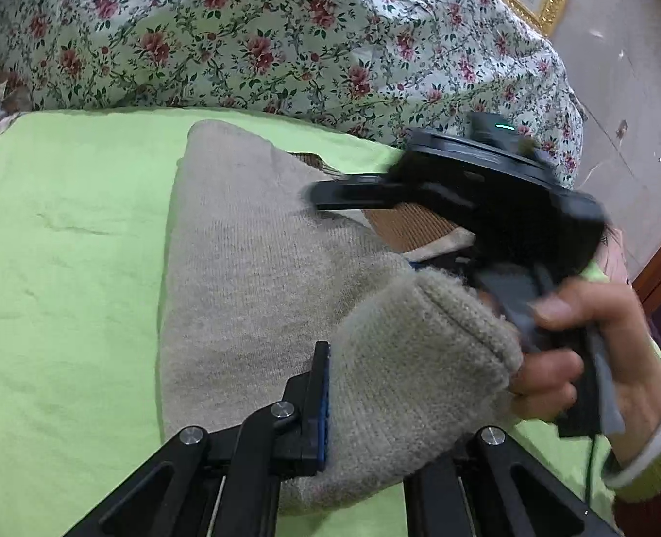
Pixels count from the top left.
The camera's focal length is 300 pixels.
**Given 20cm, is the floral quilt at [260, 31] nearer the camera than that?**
nope

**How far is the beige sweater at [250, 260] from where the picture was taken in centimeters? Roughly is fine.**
17cm

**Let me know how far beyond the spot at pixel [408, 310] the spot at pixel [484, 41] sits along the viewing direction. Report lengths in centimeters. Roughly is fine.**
31cm

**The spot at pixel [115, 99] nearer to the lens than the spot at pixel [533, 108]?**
yep

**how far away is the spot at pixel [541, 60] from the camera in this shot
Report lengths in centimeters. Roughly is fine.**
43cm

